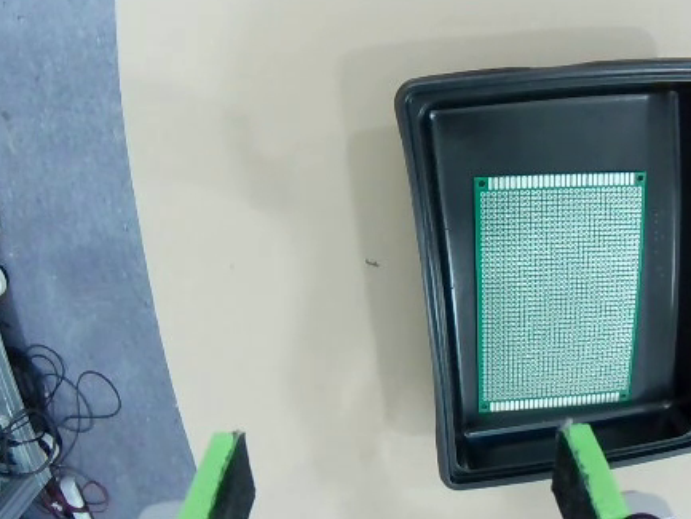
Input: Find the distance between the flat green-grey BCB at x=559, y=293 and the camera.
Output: approximately 255 mm
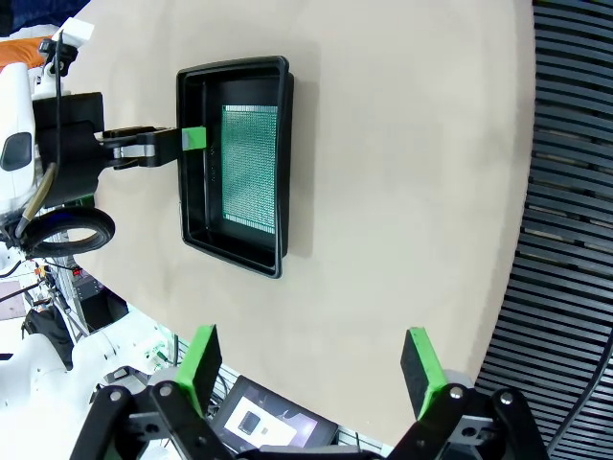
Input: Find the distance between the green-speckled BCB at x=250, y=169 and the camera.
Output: approximately 322 mm
